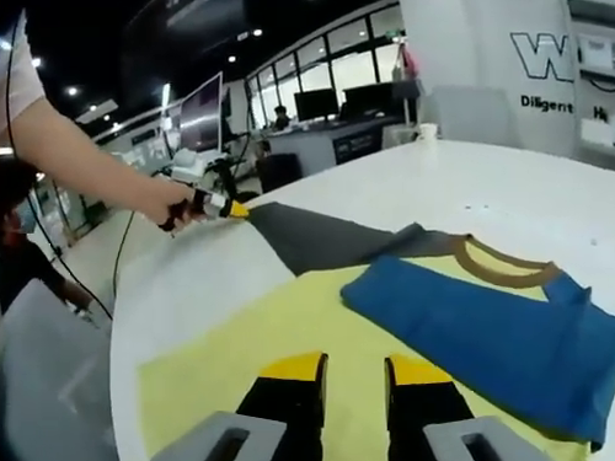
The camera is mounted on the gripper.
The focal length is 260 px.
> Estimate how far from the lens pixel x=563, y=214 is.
Approximately 10.9 inches.
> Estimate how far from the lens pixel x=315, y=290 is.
Approximately 11.4 inches.
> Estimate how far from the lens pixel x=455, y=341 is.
Approximately 6.9 inches.
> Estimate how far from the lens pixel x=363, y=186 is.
Approximately 22.7 inches.
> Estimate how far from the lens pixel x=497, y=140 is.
Approximately 36.0 inches.
